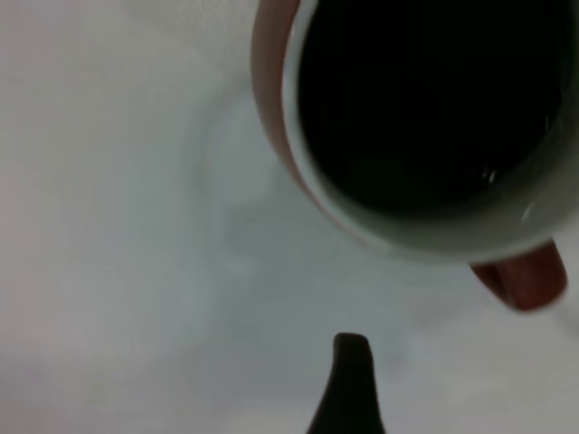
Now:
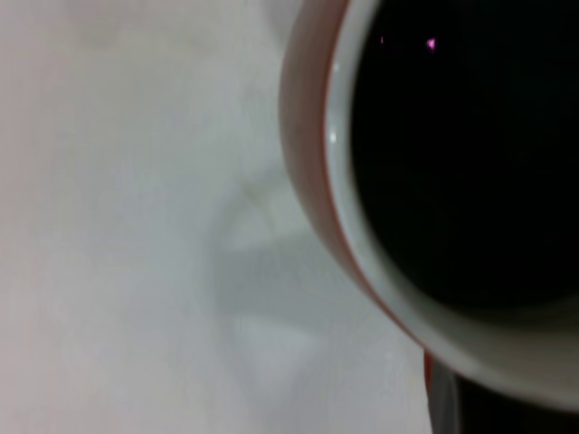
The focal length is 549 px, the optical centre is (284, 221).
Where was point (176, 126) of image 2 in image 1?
out of view
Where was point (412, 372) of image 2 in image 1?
out of view
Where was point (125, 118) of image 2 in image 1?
out of view
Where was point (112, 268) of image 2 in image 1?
out of view
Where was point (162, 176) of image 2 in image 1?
out of view
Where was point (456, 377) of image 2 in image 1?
on the gripper
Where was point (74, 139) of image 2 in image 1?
out of view
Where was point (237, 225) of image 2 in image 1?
out of view
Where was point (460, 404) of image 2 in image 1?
on the gripper
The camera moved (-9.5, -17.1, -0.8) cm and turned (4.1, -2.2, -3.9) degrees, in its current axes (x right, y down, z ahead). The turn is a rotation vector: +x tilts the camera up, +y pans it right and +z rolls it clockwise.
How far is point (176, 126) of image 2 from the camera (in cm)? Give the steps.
Same point in image 1: out of view, so can't triangulate
Depth ≈ 18.0 cm
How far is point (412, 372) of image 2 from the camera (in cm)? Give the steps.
Same point in image 1: out of view, so can't triangulate
Depth ≈ 20.5 cm
